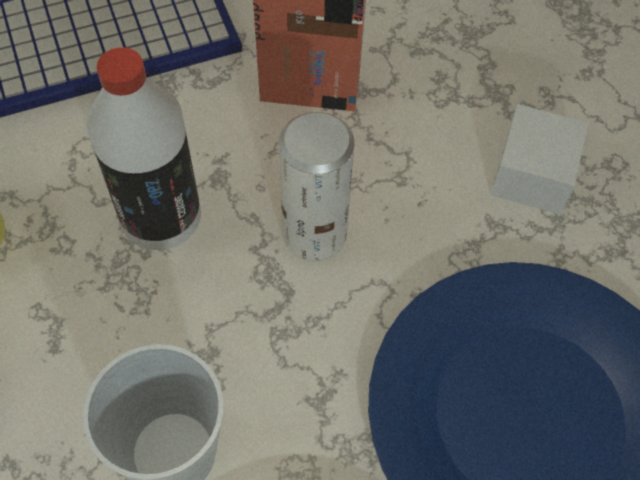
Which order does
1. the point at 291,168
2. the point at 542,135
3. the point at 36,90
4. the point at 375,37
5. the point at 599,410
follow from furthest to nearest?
the point at 375,37 → the point at 36,90 → the point at 542,135 → the point at 599,410 → the point at 291,168

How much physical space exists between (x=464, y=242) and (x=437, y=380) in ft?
0.414

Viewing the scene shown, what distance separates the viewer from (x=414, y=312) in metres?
0.673

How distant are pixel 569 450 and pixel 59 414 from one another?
1.227ft

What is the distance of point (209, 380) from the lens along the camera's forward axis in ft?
1.852

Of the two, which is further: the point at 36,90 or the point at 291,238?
the point at 36,90

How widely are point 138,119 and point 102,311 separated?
0.176 meters

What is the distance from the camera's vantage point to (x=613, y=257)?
2.353 ft

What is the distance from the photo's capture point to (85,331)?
677mm

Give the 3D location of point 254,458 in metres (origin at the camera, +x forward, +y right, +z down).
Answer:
(0.630, -0.047, 0.158)

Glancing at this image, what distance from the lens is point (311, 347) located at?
2.209 ft

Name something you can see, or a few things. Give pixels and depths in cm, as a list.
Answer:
- can [315, 184]: 60.8 cm
- block [540, 159]: 71.0 cm

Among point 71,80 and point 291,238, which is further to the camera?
point 71,80

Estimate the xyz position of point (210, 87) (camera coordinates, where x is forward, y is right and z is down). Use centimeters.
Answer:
(79.8, -10.0, -13.9)

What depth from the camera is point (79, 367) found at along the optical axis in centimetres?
66.2

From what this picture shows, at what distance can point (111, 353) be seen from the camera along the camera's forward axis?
26.30 inches

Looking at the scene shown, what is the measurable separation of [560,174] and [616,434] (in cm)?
20.7

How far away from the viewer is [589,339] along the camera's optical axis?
26.50 inches
